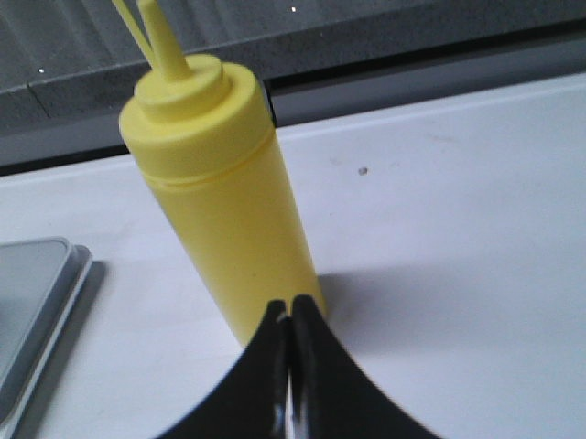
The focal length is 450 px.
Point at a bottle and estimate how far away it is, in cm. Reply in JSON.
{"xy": [198, 130], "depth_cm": 17.5}
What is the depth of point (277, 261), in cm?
23.5
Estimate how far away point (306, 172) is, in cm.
41.1
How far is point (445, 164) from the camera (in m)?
0.377
